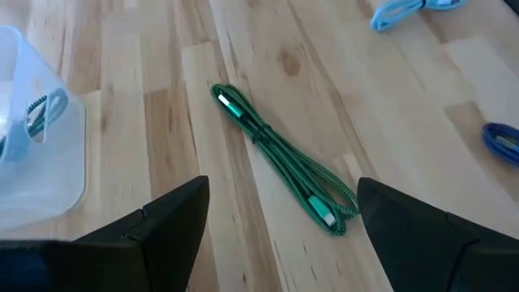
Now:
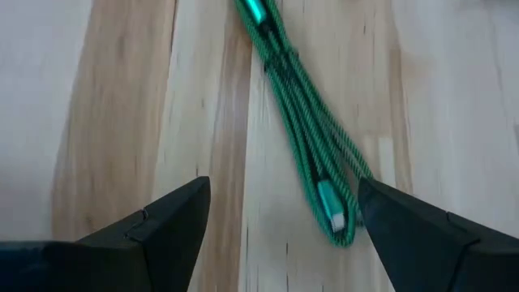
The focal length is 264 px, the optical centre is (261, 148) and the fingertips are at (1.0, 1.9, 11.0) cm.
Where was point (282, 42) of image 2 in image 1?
[258, 123]
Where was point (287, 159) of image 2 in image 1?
[287, 192]
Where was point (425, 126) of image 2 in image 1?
[375, 136]
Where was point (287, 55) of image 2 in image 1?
[263, 130]
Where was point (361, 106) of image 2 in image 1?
[323, 140]
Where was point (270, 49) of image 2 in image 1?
[252, 130]
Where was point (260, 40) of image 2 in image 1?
[245, 127]
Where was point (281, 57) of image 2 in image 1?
[260, 132]
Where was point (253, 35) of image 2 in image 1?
[240, 124]
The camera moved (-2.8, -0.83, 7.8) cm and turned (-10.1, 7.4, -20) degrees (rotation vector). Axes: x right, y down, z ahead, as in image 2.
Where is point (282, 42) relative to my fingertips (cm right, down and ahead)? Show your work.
In image 1: (258, 123)
Lens distortion: small
Without the rotation = (258, 123) rotated by (10.1, -7.4, 20) degrees = (241, 70)
Disparity in x = 241 - 282 = -41 px
Pixels from centre = 241 - 261 = -20 px
Depth = (focal length * move right - pixels from centre * move ahead) / disparity = (264 * (-2.8) - (-20) * 7.8) / (-41) = (-739.2 - (-156)) / (-41) = -583.2 / (-41) = 14.2 cm
Right of the camera = (x - centre x) * depth / focal length = (282 - 261) * 14.2 / 264 = 1.1 cm
Down from the camera = (y - centre y) * depth / focal length = (42 - 148) * 14.2 / 264 = -5.7 cm
Offset = (right, down, depth) - fingertips = (1.1, -5.7, 14.2) - (1.0, 1.9, 11.0) = (0.1, -7.6, 3.2) cm
Would closing now pinch that exact spot? no
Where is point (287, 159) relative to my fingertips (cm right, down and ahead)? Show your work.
In image 1: (287, 192)
Lens distortion: small
Without the rotation = (287, 192) rotated by (10.1, -7.4, 20) degrees = (245, 146)
Disparity in x = 245 - 287 = -42 px
Pixels from centre = 245 - 261 = -16 px
Depth = (focal length * move right - pixels from centre * move ahead) / disparity = (264 * (-2.8) - (-16) * 7.8) / (-42) = (-739.2 - (-124.8)) / (-42) = -614.4 / (-42) = 14.6 cm
Right of the camera = (x - centre x) * depth / focal length = (287 - 261) * 14.6 / 264 = 1.4 cm
Down from the camera = (y - centre y) * depth / focal length = (159 - 148) * 14.6 / 264 = 0.6 cm
Offset = (right, down, depth) - fingertips = (1.4, 0.6, 14.6) - (1.0, 1.9, 11.0) = (0.4, -1.3, 3.6) cm
Would closing now pinch that exact spot? no
